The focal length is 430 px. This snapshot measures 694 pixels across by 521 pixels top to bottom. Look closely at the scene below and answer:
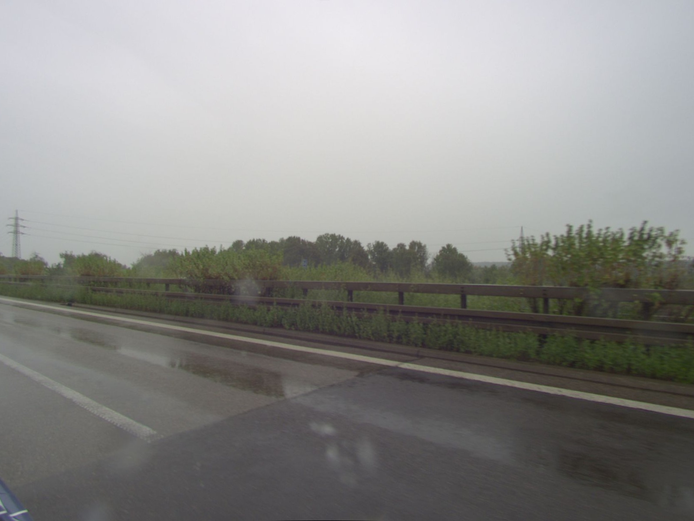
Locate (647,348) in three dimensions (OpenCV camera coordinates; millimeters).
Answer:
(3887, 1106, 5804)

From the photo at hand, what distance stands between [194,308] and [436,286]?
7.50 meters

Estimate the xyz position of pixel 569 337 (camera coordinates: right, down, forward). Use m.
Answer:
(3.21, 1.09, 6.42)

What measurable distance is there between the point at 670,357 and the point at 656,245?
1.55 m

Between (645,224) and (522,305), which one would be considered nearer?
(645,224)

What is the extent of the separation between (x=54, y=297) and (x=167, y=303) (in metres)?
9.54

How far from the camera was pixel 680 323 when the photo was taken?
5.67m

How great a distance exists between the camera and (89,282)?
18.5 meters

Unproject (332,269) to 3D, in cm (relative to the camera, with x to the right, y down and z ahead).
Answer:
(-40, 25, 1208)

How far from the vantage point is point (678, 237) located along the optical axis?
605 cm

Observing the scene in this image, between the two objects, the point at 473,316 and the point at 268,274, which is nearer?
the point at 473,316

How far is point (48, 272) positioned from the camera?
21.6m

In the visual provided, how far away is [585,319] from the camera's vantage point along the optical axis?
20.8 feet

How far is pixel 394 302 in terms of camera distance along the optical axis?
904cm

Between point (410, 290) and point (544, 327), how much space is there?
2.47 m

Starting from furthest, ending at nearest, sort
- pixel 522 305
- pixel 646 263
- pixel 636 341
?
1. pixel 522 305
2. pixel 646 263
3. pixel 636 341

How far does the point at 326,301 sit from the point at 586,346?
4869 mm

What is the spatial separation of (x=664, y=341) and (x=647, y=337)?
189 mm

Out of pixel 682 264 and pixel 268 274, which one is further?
pixel 268 274

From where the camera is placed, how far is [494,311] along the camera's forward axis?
23.4 feet

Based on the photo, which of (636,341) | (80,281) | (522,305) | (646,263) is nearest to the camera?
(636,341)

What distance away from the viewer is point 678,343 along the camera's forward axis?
18.5ft

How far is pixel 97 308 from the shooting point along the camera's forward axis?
15.8 meters
